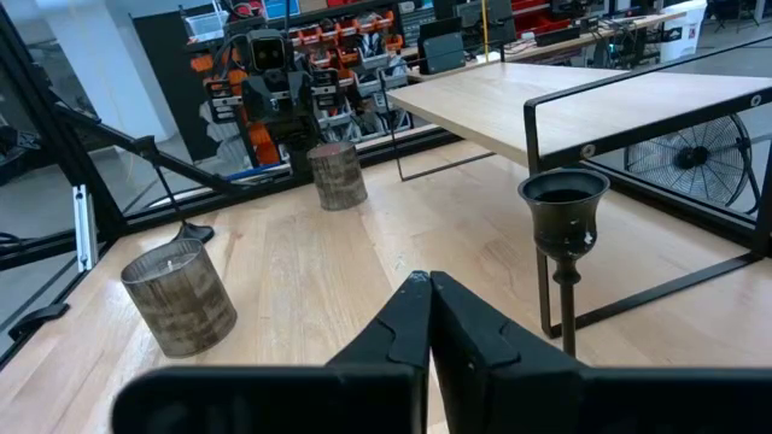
**Question:** Camera's-eye view: which sideways move, right or left, would risk hitting the candle jar?
**Answer:** left

**Question:** To keep clear of the candle jar, which way should the gripper head, right or left, from the camera's view?
**Answer:** right

